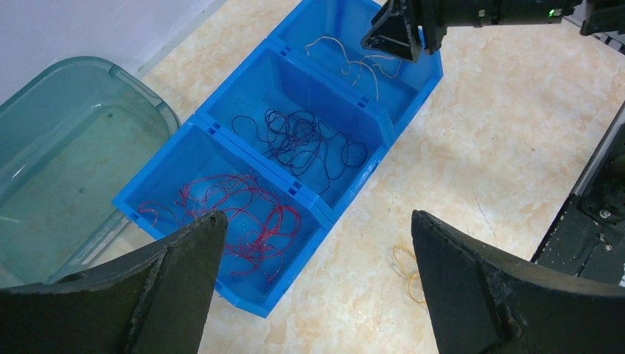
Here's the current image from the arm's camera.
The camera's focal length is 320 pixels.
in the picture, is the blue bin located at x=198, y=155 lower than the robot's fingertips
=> no
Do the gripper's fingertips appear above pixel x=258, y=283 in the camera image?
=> yes
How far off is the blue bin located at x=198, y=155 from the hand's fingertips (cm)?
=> 37.3 centimetres
